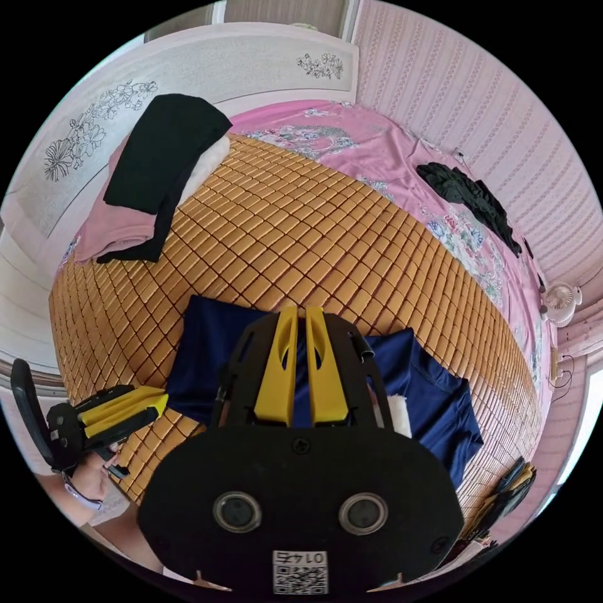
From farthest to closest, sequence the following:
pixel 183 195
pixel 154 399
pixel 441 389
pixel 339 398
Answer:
pixel 183 195, pixel 441 389, pixel 154 399, pixel 339 398

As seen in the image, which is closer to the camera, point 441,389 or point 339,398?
point 339,398

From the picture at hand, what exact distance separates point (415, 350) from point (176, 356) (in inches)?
13.90

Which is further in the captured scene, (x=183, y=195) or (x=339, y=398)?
(x=183, y=195)

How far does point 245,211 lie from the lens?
288 mm

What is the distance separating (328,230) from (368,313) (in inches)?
6.24

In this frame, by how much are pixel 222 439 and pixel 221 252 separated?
0.893ft

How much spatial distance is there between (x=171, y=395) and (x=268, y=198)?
0.372 meters

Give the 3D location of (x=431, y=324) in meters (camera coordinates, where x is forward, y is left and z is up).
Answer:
(0.259, -0.226, -0.028)

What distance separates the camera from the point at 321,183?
331mm

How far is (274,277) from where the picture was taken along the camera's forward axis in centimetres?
25.1

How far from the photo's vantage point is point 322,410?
0.059 metres

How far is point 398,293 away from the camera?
0.870ft

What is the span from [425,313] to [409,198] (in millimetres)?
321

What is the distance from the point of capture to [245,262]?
0.845 ft

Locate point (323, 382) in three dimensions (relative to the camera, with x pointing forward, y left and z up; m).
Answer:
(0.069, -0.009, -0.031)

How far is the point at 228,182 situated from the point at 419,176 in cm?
59.5

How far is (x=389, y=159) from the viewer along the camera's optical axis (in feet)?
1.380

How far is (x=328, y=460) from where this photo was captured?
0.040m

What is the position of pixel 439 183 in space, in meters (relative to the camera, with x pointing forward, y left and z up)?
(0.391, -0.462, 0.418)

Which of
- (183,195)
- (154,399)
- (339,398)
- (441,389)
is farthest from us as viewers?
(183,195)

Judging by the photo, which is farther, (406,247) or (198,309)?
(406,247)

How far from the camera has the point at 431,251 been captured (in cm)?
31.0
